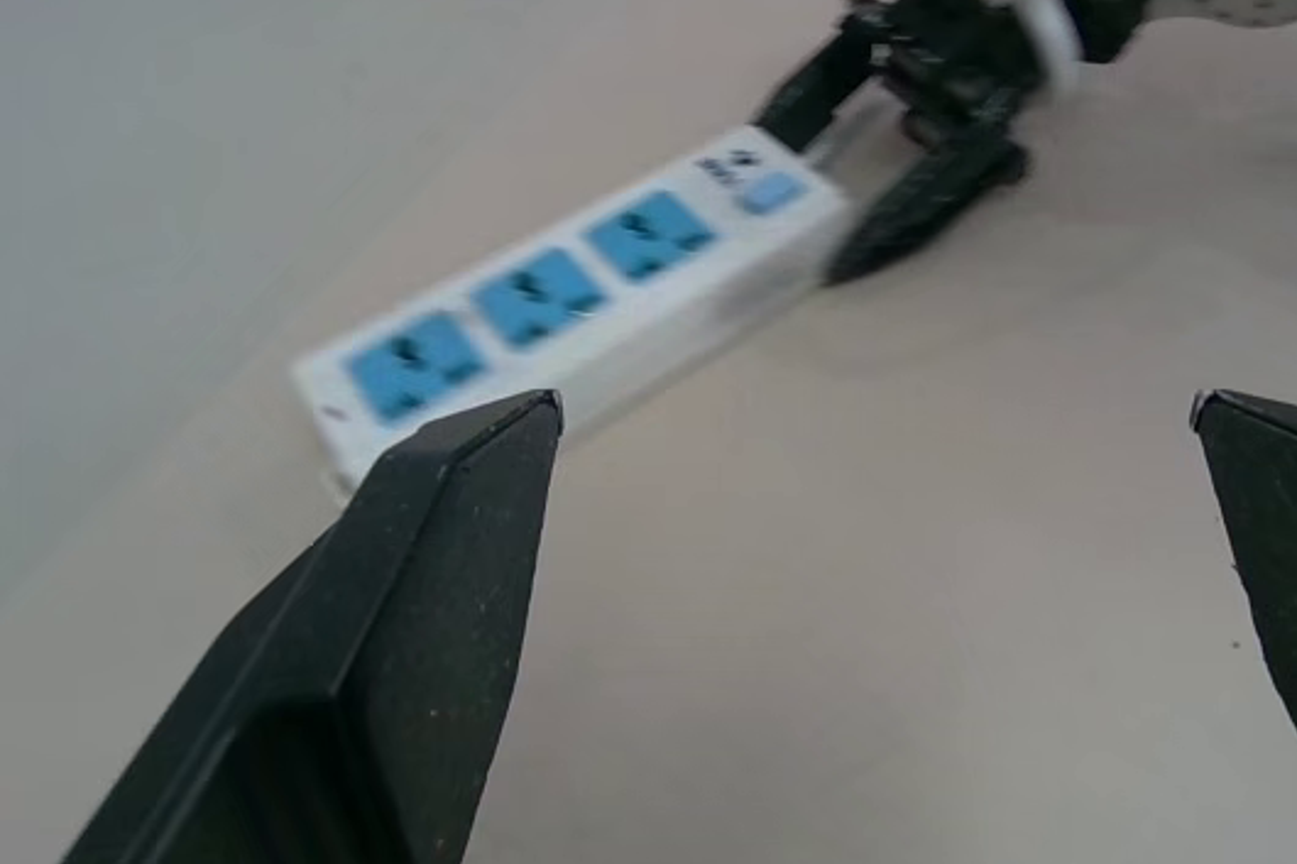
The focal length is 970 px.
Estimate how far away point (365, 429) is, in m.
0.296
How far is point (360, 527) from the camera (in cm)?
6.9
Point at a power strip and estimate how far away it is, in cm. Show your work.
Pixel: (617, 299)
Endpoints: (330, 451), (837, 190)
Size in pixels = sqrt((837 - 330)**2 + (451 - 190)**2) = 570 px
True size ~ 18.9 cm
Distance from the camera = focal length * true size / size in pixels = 970 * 18.9 / 570 = 32.2 cm
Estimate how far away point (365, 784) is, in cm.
6.1
